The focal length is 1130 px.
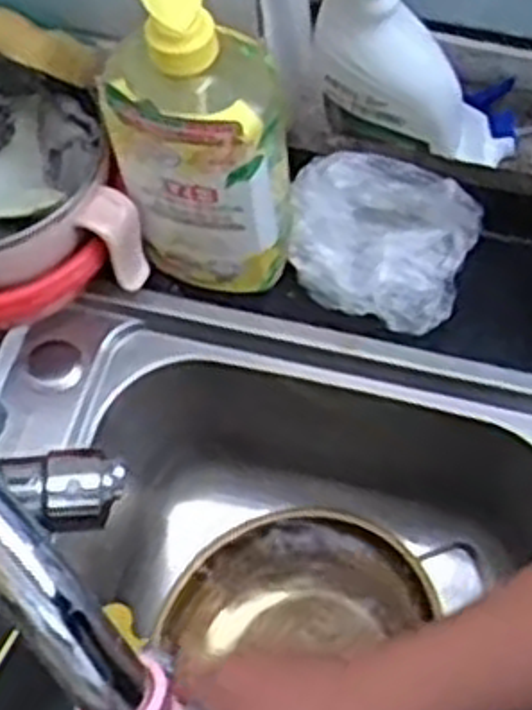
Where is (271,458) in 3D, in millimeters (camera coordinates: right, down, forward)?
(5, 75, 855)

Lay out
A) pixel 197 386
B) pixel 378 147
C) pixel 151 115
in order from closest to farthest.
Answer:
pixel 151 115, pixel 378 147, pixel 197 386

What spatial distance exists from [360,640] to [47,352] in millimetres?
282

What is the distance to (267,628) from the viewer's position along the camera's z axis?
30.35 inches

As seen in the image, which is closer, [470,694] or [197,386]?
[470,694]

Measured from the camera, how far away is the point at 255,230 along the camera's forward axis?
679 mm

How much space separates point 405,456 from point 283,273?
0.184 m

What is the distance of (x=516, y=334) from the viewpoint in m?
0.726

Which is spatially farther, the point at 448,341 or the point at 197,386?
the point at 197,386

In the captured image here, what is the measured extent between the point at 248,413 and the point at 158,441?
0.068m

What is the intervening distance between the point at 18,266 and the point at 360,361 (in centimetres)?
21.8

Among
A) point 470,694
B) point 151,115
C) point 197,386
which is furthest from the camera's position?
point 197,386

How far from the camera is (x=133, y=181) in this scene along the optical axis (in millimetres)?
665

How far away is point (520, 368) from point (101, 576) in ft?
1.125

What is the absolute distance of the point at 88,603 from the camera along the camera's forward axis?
365 mm

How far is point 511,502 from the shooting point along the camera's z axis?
0.824m

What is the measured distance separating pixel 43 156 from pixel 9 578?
16.62 inches

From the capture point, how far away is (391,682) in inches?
20.52

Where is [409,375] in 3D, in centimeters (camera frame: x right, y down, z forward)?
(9.2, 1.3, 72.4)

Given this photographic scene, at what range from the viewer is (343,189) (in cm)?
73.0

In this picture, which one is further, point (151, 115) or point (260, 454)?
point (260, 454)

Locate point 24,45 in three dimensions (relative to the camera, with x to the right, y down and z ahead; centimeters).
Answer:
(-13.8, -17.7, 64.8)

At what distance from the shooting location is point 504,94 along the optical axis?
817 mm
